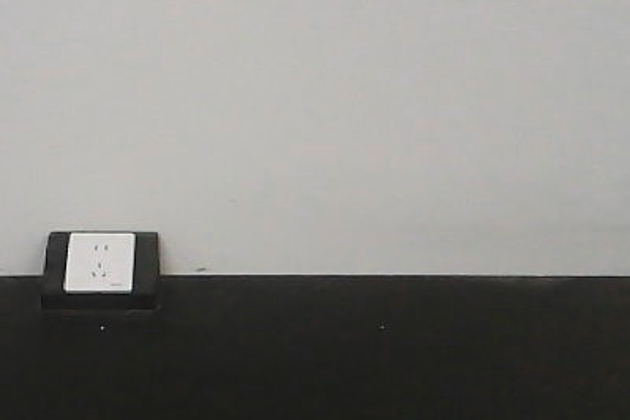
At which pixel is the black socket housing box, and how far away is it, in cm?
(146, 296), 99.0 cm
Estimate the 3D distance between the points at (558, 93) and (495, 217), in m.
0.18
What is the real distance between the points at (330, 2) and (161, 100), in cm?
23.6
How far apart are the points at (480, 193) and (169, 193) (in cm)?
41.4
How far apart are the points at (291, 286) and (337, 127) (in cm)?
22.4
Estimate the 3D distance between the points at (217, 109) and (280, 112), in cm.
8.0
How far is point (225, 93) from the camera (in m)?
0.97
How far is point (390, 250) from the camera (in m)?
1.06
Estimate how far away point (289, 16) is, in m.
0.93
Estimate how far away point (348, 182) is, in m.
1.02
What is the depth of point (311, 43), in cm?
94.4
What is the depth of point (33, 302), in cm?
101.1
